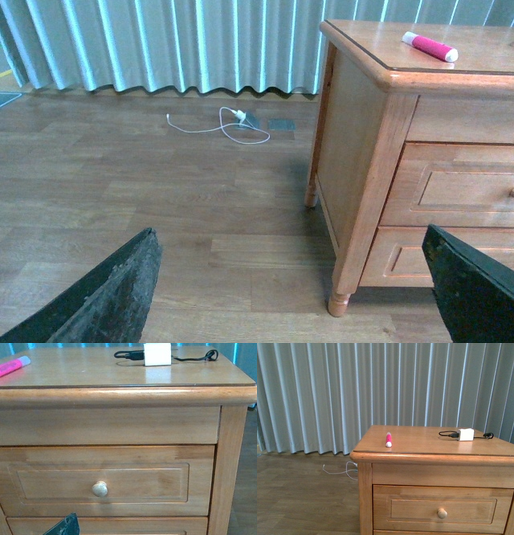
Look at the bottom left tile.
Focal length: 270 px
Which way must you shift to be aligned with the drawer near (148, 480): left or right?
left

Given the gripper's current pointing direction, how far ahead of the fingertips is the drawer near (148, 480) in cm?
28.4

